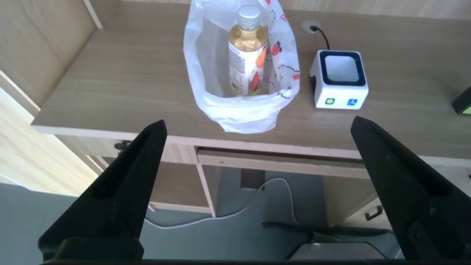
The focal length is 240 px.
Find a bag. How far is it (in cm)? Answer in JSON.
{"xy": [244, 114], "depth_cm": 40.0}
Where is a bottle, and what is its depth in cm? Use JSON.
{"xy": [247, 34], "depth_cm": 39.3}
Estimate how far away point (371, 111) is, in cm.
49.3
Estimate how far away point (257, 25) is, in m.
0.385
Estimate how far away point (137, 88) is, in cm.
51.2
